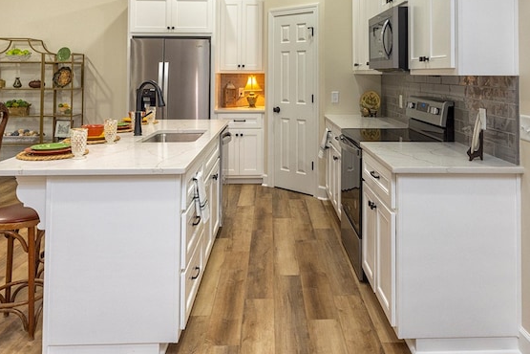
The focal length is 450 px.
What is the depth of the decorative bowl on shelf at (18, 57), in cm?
602.3
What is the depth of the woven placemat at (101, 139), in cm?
270.9
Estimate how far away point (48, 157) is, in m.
2.123
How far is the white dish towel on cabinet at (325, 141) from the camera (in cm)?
444.1
